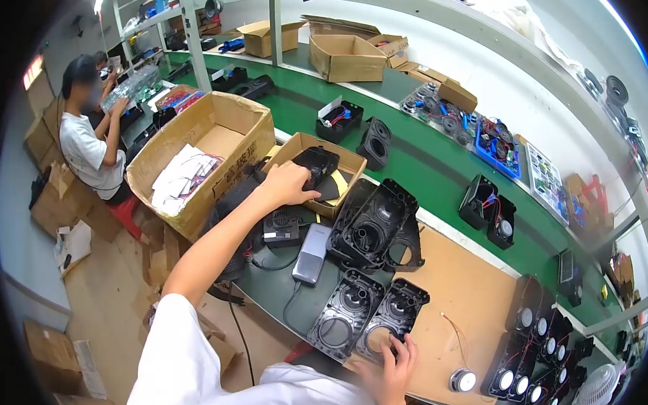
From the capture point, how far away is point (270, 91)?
0.825m

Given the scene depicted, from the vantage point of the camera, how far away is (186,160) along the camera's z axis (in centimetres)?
57.8

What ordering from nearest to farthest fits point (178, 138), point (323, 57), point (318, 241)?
point (318, 241) < point (178, 138) < point (323, 57)

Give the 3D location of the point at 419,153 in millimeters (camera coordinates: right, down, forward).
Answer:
(302, -157, 649)

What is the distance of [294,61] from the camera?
123.2 centimetres

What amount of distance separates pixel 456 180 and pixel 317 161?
1.436ft

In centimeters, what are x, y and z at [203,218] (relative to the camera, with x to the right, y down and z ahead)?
(-29.0, 3.7, 47.5)

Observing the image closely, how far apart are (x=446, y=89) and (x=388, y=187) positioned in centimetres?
72.6

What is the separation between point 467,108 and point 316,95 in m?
0.738

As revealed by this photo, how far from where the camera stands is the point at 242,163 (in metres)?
0.533

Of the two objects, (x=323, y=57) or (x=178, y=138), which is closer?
(x=178, y=138)

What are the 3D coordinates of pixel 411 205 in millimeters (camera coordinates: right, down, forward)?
(190, 6, 459)

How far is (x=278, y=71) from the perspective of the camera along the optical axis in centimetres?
108.9

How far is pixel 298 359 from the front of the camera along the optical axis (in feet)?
2.008

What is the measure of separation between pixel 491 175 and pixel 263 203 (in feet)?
2.639

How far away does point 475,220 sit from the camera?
1.817 feet

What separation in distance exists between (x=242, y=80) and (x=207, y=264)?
994 millimetres

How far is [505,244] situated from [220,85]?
1314 millimetres

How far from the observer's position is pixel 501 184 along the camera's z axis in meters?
0.647

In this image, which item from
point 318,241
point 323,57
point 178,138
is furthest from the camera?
point 323,57

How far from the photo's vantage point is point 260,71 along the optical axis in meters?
1.168

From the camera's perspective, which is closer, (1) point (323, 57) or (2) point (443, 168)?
(2) point (443, 168)
